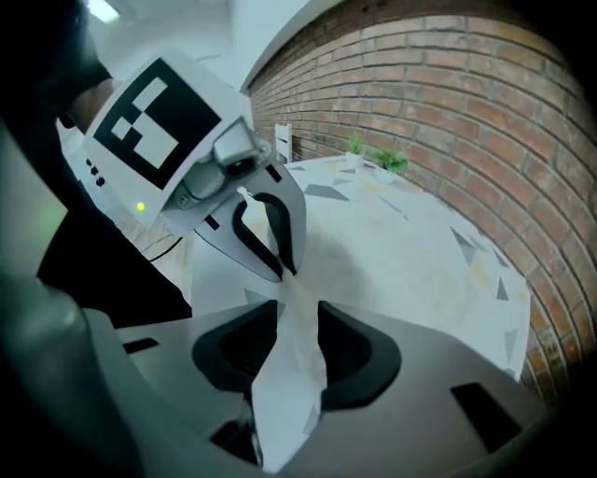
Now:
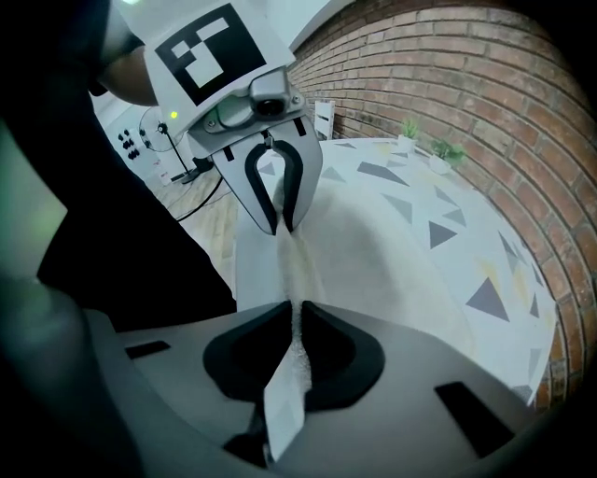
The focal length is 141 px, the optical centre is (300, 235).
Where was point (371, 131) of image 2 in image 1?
[326, 150]
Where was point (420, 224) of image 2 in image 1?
[359, 237]
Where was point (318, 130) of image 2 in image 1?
[280, 153]
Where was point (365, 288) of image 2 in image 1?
[301, 306]
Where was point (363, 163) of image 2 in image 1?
[310, 186]
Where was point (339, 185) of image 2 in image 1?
hidden
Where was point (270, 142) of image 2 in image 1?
moved
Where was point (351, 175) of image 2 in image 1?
hidden
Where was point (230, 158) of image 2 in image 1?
moved
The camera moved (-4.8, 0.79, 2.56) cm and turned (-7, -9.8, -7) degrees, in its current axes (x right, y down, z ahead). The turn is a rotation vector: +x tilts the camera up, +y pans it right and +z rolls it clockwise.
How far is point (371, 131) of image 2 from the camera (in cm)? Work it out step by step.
Match in image 1: (326, 150)
Lens distortion: too large to triangulate
Estimated depth: about 56.8 cm
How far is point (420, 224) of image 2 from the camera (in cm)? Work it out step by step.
Match in image 1: (359, 237)
Lens distortion: too large to triangulate
Estimated depth: about 17.7 cm
